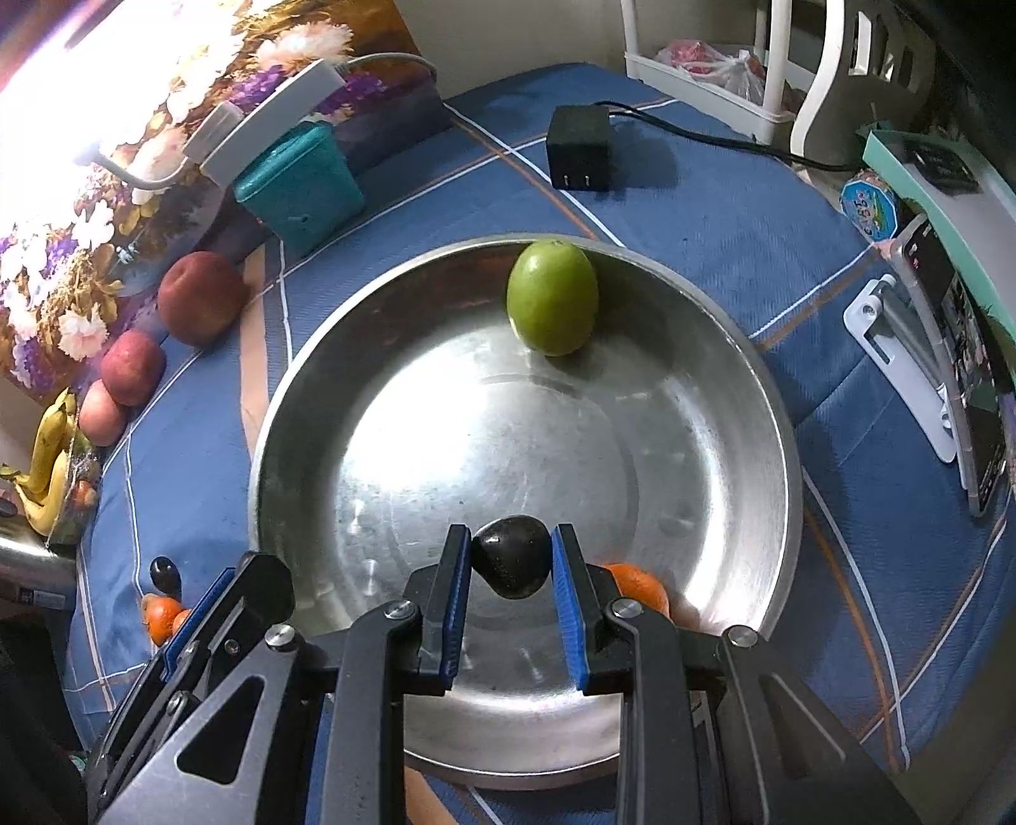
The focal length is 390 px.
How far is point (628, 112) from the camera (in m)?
0.231
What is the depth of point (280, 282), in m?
0.250
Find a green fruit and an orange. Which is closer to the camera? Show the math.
Green fruit: at (553, 297), depth ≈ 14.5 cm
Orange: at (639, 586), depth ≈ 12.2 cm
Comparison: 12.2 < 14.5
Answer: orange
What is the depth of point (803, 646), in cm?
11.6
